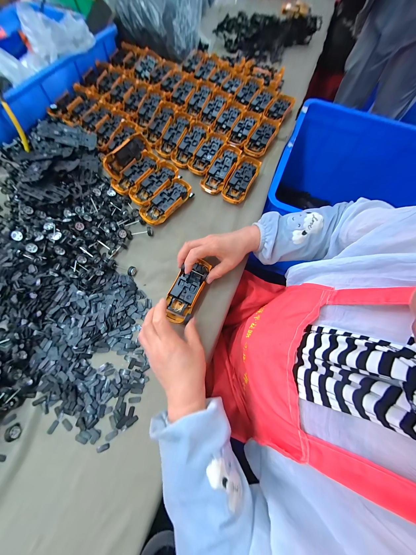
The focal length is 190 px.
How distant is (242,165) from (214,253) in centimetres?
28.2

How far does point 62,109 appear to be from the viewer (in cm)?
51.7

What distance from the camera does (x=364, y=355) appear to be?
0.162m

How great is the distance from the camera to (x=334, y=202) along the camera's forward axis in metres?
0.869

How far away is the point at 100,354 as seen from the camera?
33.7cm

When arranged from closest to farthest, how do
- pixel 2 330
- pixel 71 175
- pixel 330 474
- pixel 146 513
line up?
pixel 330 474
pixel 146 513
pixel 2 330
pixel 71 175

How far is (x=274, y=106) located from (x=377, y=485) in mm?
769

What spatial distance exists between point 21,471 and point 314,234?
608 millimetres

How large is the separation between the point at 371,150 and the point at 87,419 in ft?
3.646

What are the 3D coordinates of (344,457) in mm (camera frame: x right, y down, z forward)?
(117, 155, 162)

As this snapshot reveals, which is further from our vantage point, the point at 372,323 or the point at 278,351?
the point at 278,351

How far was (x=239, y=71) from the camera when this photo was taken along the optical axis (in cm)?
60.7

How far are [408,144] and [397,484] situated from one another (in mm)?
951

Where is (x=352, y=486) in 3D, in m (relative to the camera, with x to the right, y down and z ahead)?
(0.113, 0.164, 0.148)

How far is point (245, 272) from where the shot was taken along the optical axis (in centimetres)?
48.4

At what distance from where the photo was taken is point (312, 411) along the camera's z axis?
0.194 meters

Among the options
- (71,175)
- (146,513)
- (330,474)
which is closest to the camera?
(330,474)

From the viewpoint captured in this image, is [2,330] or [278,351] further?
[2,330]

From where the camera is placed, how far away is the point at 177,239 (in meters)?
0.430

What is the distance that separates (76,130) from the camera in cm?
45.9

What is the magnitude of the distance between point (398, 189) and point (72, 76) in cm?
116.2

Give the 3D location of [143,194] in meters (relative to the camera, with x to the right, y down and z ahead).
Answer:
(-0.151, -0.194, 0.443)

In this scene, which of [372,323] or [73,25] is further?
[73,25]
